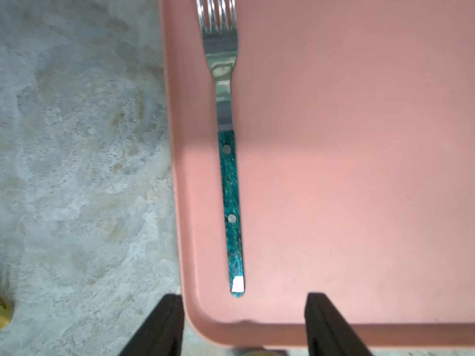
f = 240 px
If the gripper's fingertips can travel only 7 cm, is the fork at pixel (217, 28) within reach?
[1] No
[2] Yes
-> 1
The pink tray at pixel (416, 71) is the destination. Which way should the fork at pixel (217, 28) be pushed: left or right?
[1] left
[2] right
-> 2
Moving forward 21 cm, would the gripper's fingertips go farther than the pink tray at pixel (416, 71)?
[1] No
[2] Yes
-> 2
